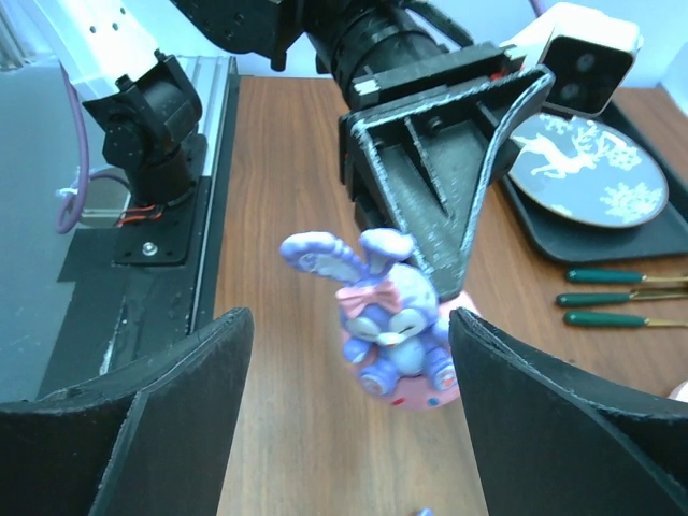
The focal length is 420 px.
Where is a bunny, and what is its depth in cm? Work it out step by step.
Location: (388, 301)
Opposite edges: (344, 328), (426, 278)
Size in the image = √((426 − 344)² + (328 − 278)²) = 96 px
Physical size ≈ 3.5 cm
Distance = focal length × physical size ÷ size in the image = 420 × 3.5 ÷ 96 = 15.3 cm
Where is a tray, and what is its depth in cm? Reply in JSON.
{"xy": [570, 242], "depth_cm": 48.4}
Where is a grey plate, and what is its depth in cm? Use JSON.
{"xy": [582, 169], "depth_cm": 55.3}
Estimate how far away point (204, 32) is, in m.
0.257
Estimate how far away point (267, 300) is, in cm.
41.2
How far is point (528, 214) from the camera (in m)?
0.501
